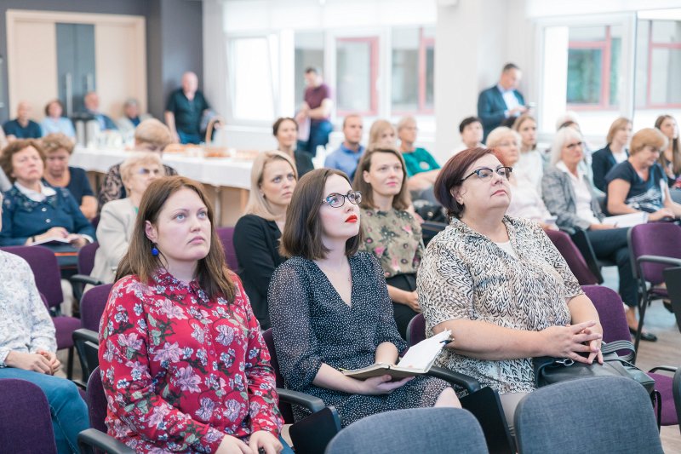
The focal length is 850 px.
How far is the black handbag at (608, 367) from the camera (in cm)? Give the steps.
Edge pixels: (534, 370), (654, 380)
True span ~ 38.1 cm
Span in the image = sqrt((654 - 534)**2 + (380 - 370)**2) = 120 px
Depth = focal length * true span / span in the image = 850 * 38.1 / 120 = 269.9 cm
